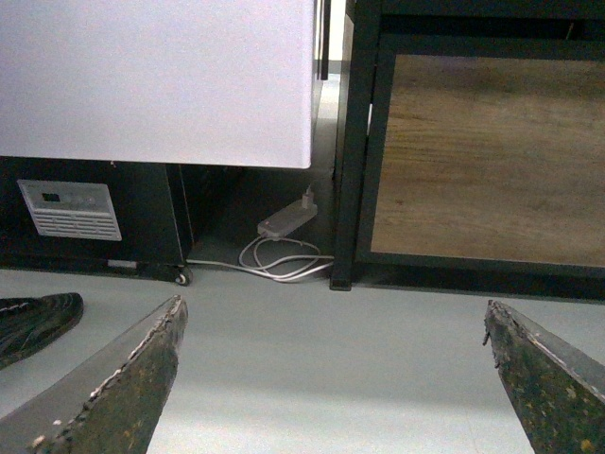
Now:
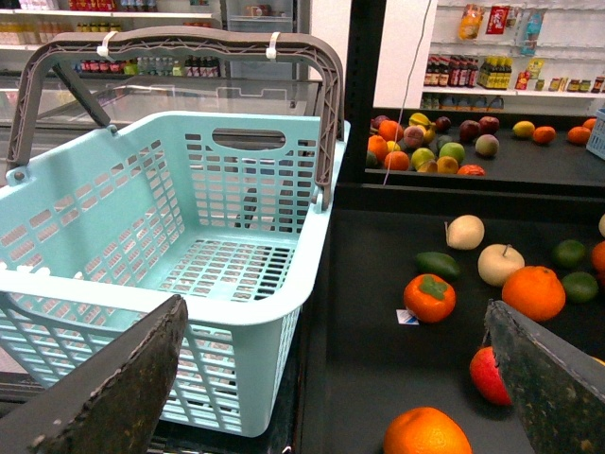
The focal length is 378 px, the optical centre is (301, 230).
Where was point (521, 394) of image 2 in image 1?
on the gripper
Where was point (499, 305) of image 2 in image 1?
on the gripper
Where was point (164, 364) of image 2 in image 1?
on the gripper
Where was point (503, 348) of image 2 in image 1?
on the gripper
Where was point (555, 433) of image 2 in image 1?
on the gripper
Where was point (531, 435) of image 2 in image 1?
on the gripper
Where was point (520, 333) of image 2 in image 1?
on the gripper
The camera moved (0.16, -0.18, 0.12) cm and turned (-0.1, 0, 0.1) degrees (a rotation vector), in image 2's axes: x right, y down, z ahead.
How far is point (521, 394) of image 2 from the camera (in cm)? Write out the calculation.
Match in image 1: it moves with the camera, so can't triangulate
Depth ≈ 8.7 cm
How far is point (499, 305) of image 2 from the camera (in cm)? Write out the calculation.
Match in image 1: it moves with the camera, so can't triangulate
Depth ≈ 9.6 cm
